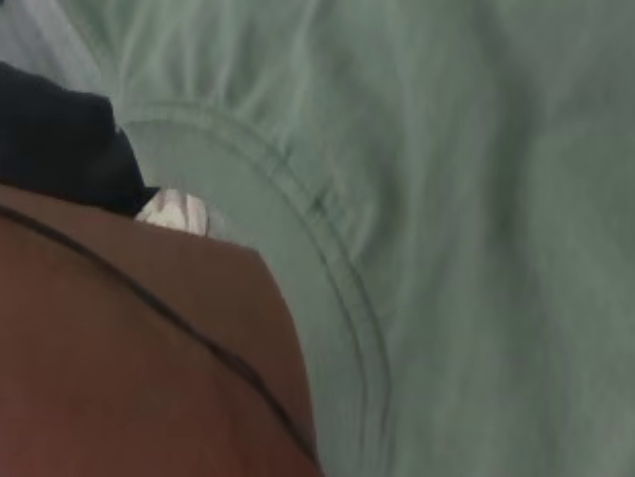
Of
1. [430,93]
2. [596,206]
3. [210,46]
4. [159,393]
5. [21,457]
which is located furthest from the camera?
[159,393]

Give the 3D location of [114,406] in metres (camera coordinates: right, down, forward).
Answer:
(-0.160, 0.132, 0.981)

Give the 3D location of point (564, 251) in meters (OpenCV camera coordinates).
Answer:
(0.056, 0.003, 0.287)

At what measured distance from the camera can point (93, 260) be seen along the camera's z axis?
3.467 feet

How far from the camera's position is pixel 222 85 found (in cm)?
38.1

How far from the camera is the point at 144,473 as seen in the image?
959 mm

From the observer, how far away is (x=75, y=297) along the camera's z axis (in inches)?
40.27

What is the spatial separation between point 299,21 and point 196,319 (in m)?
0.74

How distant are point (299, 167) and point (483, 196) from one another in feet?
0.22

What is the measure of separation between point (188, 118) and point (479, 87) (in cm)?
11.5

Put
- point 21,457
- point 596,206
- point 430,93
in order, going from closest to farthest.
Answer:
point 596,206, point 430,93, point 21,457

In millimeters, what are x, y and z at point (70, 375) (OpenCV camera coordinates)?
(-193, 107, 971)

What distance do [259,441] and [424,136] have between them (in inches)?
30.12

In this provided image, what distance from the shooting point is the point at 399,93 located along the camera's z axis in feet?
1.07

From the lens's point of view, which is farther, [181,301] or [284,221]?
[181,301]

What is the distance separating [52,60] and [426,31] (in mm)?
1761

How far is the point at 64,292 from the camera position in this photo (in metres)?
1.02

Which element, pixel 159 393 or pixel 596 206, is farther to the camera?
pixel 159 393

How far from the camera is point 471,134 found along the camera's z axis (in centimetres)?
30.6

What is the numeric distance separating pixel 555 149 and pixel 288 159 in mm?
89

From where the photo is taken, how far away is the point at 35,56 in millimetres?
2049

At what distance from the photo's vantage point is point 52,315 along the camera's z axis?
39.23 inches
